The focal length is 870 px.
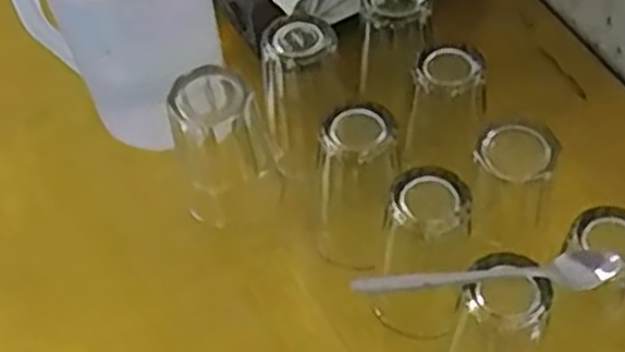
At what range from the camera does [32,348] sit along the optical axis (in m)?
0.676

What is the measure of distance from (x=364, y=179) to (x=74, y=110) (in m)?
0.282

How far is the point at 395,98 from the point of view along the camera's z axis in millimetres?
723

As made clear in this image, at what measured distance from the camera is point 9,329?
2.259 ft

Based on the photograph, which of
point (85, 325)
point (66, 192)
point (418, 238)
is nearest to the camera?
point (418, 238)

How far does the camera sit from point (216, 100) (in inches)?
27.20

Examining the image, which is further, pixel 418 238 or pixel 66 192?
pixel 66 192

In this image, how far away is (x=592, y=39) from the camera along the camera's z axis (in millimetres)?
839

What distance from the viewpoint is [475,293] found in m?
0.534

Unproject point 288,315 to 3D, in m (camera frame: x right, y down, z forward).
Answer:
(-0.019, 0.106, 0.660)

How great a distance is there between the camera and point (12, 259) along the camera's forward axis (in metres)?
0.725

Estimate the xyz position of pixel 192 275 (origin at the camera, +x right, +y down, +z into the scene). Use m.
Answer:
(-0.094, 0.079, 0.691)

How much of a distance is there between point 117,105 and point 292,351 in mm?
316

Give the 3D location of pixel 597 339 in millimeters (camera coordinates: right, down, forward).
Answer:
(208, 119, 611)

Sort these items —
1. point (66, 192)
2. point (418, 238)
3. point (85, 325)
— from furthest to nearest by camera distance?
point (66, 192), point (85, 325), point (418, 238)

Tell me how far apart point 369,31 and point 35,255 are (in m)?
0.327

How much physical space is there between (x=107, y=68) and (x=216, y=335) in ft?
0.898

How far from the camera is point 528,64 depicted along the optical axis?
0.828m

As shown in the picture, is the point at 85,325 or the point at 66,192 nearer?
the point at 85,325

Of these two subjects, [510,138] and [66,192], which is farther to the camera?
[66,192]

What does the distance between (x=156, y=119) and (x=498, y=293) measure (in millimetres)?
418

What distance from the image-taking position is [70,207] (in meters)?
0.741

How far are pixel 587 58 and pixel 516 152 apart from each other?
0.881 ft
